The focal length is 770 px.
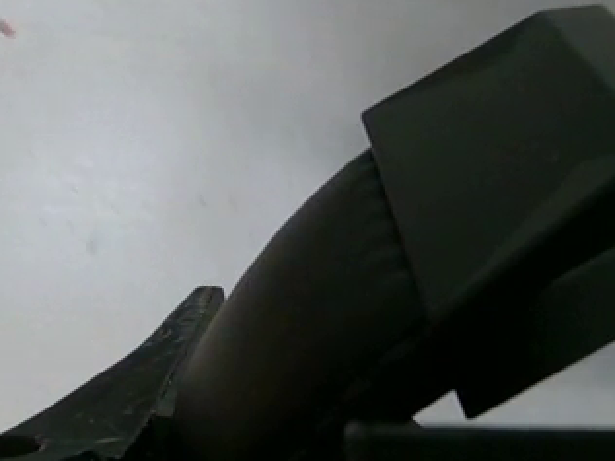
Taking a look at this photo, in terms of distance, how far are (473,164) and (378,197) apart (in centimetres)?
1.1

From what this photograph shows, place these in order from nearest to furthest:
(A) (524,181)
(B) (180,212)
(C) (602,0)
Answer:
(A) (524,181) < (C) (602,0) < (B) (180,212)

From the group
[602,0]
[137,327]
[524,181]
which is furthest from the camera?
[137,327]

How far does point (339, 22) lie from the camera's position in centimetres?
21.3

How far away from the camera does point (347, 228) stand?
7.5 centimetres

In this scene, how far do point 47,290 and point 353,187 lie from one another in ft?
0.686

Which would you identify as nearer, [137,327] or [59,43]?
[59,43]

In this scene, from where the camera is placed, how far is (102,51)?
0.724 feet

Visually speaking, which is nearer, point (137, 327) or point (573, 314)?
point (573, 314)

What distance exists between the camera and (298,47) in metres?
0.217

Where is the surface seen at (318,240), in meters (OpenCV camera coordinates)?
(0.001, 0.001, 0.077)

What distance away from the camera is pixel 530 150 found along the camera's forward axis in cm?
6.5

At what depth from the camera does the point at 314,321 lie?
70mm

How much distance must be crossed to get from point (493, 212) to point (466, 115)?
13mm

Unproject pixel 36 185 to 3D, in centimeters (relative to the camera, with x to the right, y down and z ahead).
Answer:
(-8.7, -1.4, 24.3)

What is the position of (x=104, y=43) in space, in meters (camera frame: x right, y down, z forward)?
(-0.059, -0.054, 0.220)

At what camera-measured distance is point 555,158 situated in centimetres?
6.3

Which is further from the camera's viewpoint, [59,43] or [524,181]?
[59,43]

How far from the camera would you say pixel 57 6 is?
215 mm

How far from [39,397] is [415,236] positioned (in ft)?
0.830

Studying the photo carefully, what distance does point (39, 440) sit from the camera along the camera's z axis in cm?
7.5

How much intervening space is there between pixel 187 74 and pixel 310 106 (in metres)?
0.037
